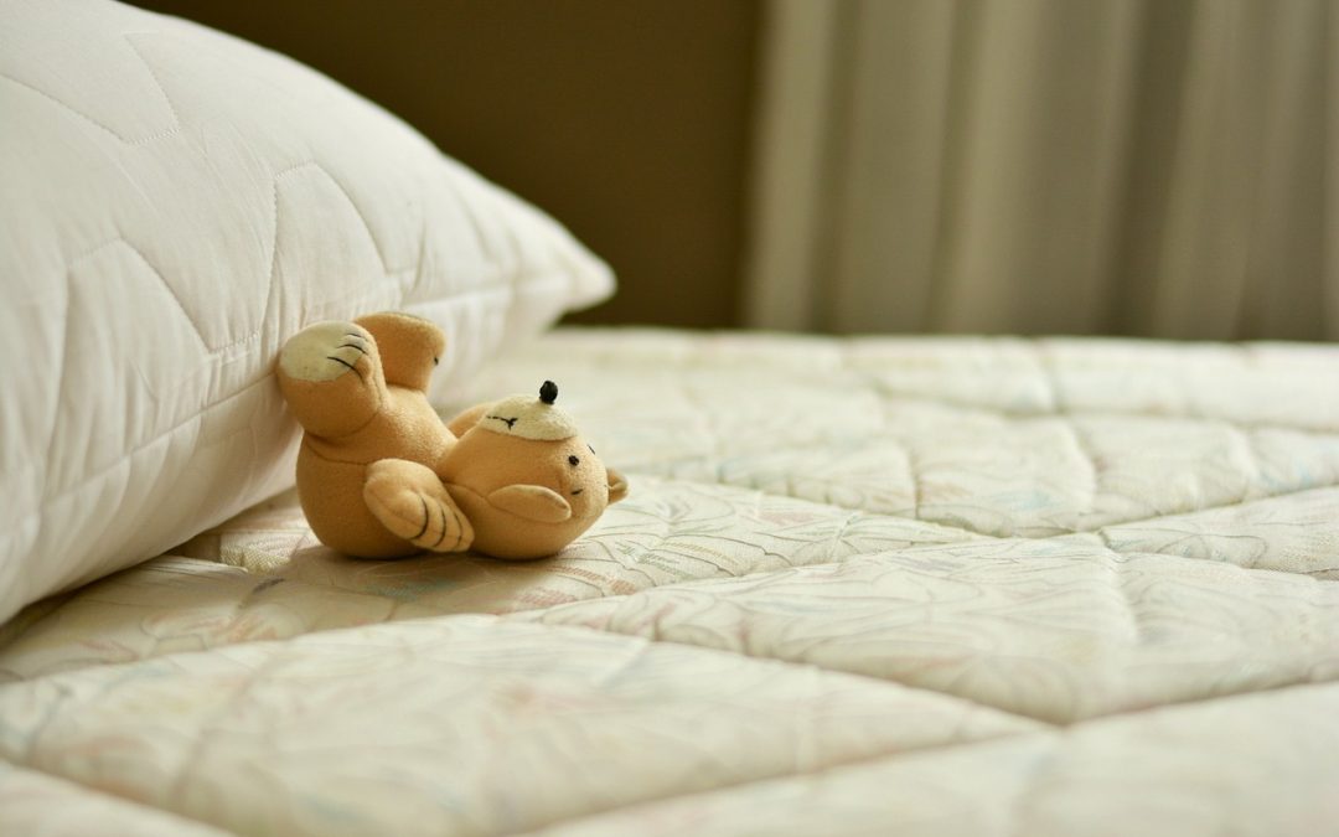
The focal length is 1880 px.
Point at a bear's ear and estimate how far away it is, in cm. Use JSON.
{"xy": [532, 502], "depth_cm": 71.7}
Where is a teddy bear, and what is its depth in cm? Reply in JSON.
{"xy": [425, 456], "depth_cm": 75.7}
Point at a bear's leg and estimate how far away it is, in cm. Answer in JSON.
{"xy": [332, 378], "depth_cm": 73.8}
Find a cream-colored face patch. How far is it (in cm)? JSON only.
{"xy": [531, 417], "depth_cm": 74.3}
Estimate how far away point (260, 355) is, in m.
0.750
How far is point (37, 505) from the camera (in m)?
0.646
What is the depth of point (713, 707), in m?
0.612
